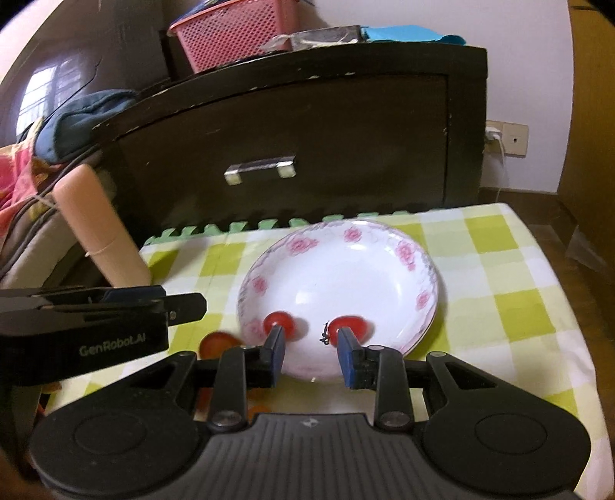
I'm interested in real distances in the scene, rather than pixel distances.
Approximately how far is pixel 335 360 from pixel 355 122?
24.8 cm

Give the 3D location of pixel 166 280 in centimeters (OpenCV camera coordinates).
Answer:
(-19.8, 1.8, 35.8)

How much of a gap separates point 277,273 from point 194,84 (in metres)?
0.251

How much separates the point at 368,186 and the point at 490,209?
0.164 meters

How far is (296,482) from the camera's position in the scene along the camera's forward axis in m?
0.039

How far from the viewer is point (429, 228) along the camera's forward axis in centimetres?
32.0

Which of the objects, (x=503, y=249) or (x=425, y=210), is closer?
(x=503, y=249)

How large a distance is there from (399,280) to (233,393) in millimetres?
229

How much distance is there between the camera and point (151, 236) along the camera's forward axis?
1.531ft

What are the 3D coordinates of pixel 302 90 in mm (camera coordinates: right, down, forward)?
(-8, -193, 270)

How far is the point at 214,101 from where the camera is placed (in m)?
0.289

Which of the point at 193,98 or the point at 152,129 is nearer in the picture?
the point at 193,98

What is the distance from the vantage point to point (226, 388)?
0.070 metres

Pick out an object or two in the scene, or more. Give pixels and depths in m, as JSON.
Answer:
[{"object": "tall peach ribbed bottle", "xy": [98, 223], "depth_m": 0.259}, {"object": "pink basket", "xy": [239, 34], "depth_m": 0.395}, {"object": "larger red tomato", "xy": [216, 343], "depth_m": 0.230}]

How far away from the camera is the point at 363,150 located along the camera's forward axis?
1.019 feet

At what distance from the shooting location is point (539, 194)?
0.633m

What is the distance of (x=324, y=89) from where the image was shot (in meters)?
0.265

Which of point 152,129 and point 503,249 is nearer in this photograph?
point 503,249
